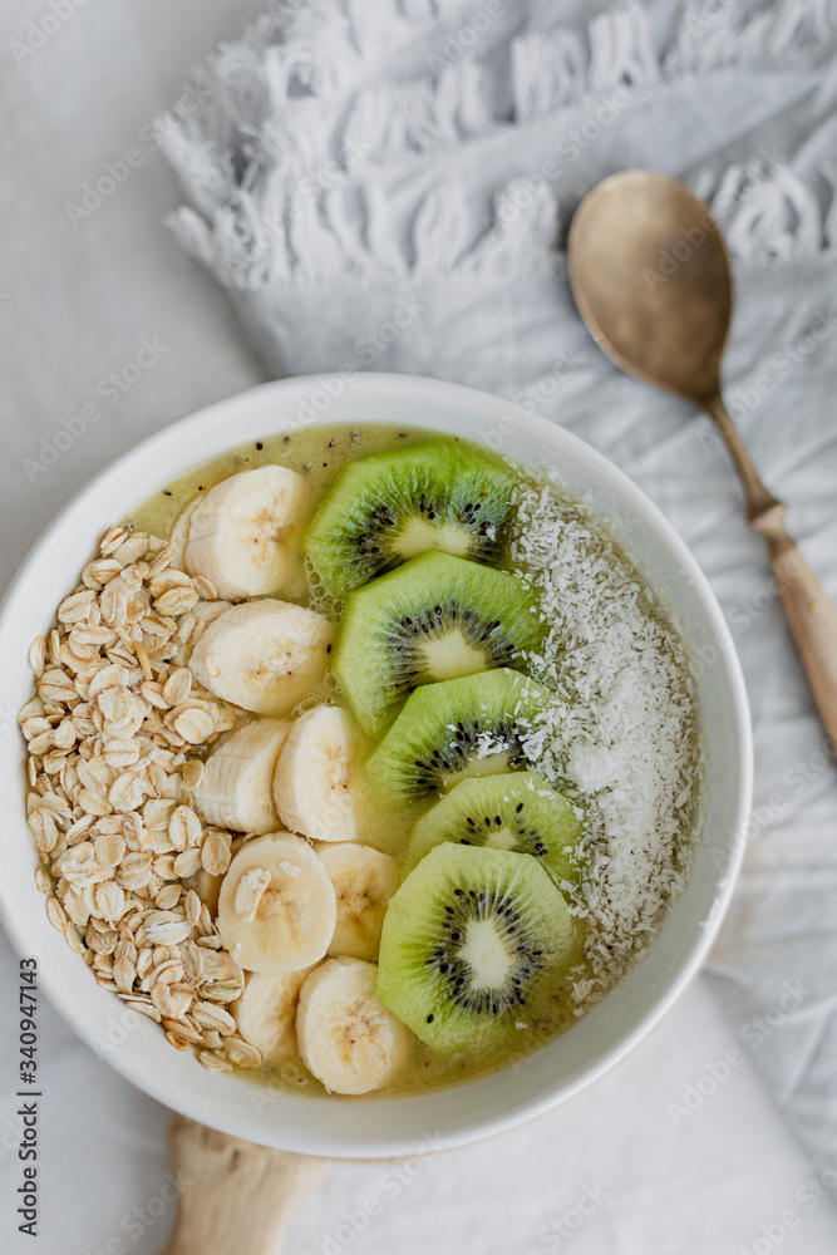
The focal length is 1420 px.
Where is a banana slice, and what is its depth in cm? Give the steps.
Location: (264, 655)
Edges: (190, 667), (328, 646)
Apparent span = √((328 - 190)² + (667 - 646)²) = 140 px
True span ≈ 3.0 cm
Depth = focal length × true span / apparent span = 1420 × 3.0 / 140 = 30.4 cm
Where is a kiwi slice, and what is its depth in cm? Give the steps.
Location: (471, 945)
Edges: (421, 1038), (521, 855)
Apparent span = √((521 - 421)² + (1038 - 855)²) = 209 px
True span ≈ 4.4 cm
Depth = focal length × true span / apparent span = 1420 × 4.4 / 209 = 29.9 cm
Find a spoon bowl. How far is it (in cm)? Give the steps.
Location: (654, 280)
Edges: (616, 175), (702, 405)
Apparent span = √((702 - 616)² + (405 - 175)²) = 246 px
True span ≈ 5.9 cm
Depth = focal length × true span / apparent span = 1420 × 5.9 / 246 = 34.1 cm
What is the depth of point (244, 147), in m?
0.337
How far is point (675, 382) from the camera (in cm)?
33.8
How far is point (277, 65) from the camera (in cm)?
33.0
